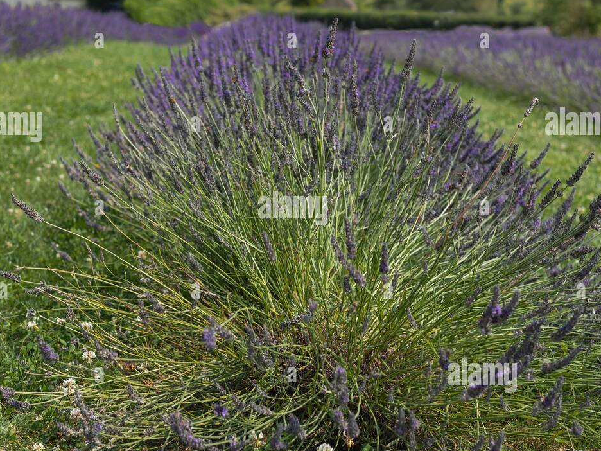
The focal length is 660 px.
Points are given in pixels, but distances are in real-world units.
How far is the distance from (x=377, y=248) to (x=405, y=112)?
2.78ft

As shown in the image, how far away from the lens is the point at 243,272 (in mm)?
2697

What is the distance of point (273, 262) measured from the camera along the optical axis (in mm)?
2448

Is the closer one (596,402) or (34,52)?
(596,402)

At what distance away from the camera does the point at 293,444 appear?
7.65 feet

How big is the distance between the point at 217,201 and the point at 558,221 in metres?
1.26

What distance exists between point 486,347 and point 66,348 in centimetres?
182

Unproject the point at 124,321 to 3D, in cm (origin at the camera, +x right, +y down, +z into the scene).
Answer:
(-83, 45, 309)

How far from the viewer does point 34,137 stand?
21.1ft

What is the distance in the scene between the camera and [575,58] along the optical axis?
41.9 feet

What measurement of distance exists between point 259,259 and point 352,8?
1735 inches

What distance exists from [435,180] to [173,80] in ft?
7.89

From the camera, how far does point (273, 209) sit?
8.25 ft

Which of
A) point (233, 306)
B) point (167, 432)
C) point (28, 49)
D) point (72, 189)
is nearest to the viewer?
point (167, 432)

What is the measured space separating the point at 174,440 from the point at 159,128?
4.81ft

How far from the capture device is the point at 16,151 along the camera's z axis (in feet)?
19.3

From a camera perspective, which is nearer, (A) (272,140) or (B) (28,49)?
(A) (272,140)

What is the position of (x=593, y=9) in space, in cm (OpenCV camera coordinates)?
(1213, -894, 2776)

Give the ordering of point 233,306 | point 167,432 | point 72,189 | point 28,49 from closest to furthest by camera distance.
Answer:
point 167,432
point 233,306
point 72,189
point 28,49

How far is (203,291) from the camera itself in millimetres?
2493

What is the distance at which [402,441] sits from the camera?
236 centimetres

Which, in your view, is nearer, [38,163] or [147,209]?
[147,209]

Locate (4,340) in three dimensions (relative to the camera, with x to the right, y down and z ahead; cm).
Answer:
(-137, 53, 303)
